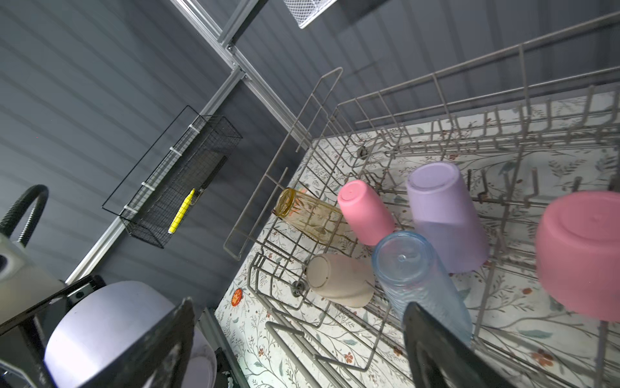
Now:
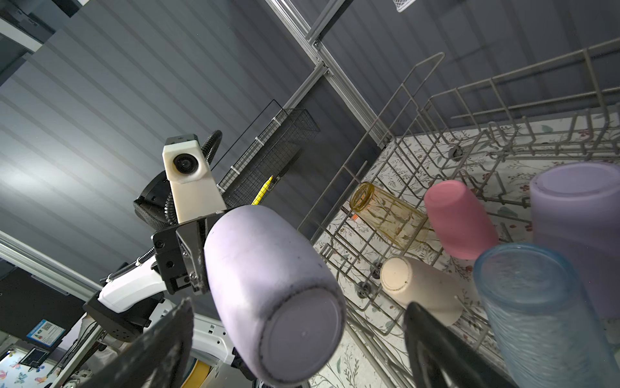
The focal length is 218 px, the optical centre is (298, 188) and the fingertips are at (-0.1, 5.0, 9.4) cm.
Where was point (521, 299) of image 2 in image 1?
[402, 277]
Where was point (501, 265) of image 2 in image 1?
[389, 252]
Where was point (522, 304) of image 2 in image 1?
[404, 281]
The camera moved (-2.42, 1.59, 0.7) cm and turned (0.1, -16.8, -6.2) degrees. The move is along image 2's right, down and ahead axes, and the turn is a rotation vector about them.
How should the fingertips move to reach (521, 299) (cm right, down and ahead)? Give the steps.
Match in image 1: (402, 277)
Lens distortion: small
Corrected for the turn = (402, 277) rotated by (-0.1, 16.8, 6.2) degrees = (483, 313)
Disparity in x = 483 − 521 = -38 px
Pixels from centre = 483 − 298 = 185 px
Depth = (focal length × move right − pixels from centre × move ahead) / disparity = (218 × (-2.42) − 185 × 0.7) / (-38) = (-527.56 − 129.5) / (-38) = -657.06 / (-38) = 17.3 cm
Right of the camera ≈ 17.8 cm
Down from the camera ≈ 8.2 cm
From the fingertips = (right, down, depth) − fingertips = (17.8, 8.2, 17.3) − (-0.1, 5.0, 9.4) = (17.9, 3.2, 7.9) cm
Between the fingers? no
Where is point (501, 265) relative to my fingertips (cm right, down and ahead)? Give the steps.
Match in image 1: (389, 252)
Lens distortion: small
Corrected for the turn = (389, 252) rotated by (-0.1, 16.8, 6.2) degrees = (468, 280)
Disparity in x = 468 − 501 = -33 px
Pixels from centre = 468 − 298 = 170 px
Depth = (focal length × move right − pixels from centre × move ahead) / disparity = (218 × (-2.42) − 170 × 0.7) / (-33) = (-527.56 − 119) / (-33) = -646.56 / (-33) = 19.6 cm
Right of the camera ≈ 18.3 cm
Down from the camera ≈ 6.5 cm
From the fingertips = (right, down, depth) − fingertips = (18.3, 6.5, 19.6) − (-0.1, 5.0, 9.4) = (18.4, 1.5, 10.2) cm
Between the fingers? no
